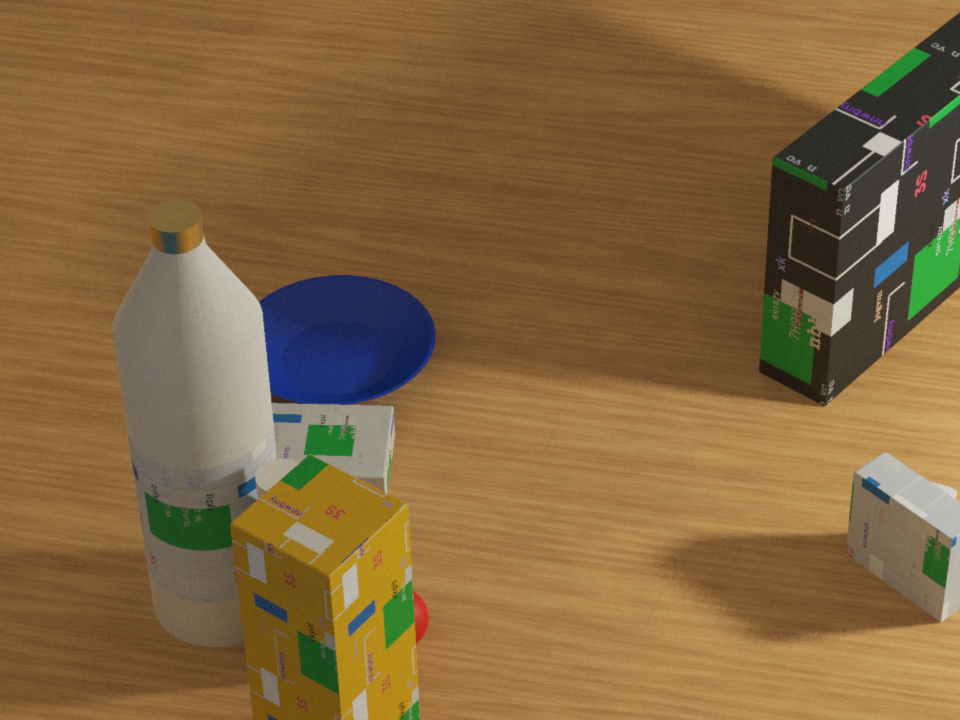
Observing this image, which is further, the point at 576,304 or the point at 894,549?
the point at 576,304

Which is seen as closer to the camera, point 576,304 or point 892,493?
point 892,493

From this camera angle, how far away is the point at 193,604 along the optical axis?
5.368 ft

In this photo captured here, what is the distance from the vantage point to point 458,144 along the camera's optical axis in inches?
80.94

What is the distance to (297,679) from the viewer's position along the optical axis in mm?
1484

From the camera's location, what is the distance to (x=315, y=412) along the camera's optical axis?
1.782 m

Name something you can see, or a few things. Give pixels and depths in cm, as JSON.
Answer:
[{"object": "box", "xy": [906, 534], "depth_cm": 164.7}, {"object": "bottle", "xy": [193, 421], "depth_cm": 153.3}]

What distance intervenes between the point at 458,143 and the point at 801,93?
0.918 ft

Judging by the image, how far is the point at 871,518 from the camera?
166.8 cm

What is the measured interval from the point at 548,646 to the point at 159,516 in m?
0.259

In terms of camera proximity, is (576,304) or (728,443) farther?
(576,304)

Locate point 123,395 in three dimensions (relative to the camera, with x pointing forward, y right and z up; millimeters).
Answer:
(1556, -211, -21)

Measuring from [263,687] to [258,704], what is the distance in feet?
0.063

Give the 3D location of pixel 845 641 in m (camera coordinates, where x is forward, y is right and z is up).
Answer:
(1.652, 0.230, -0.177)

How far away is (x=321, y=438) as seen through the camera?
5.781 ft

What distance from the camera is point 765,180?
2.012 m

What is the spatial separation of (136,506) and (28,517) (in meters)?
0.072

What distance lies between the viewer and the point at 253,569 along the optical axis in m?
1.447
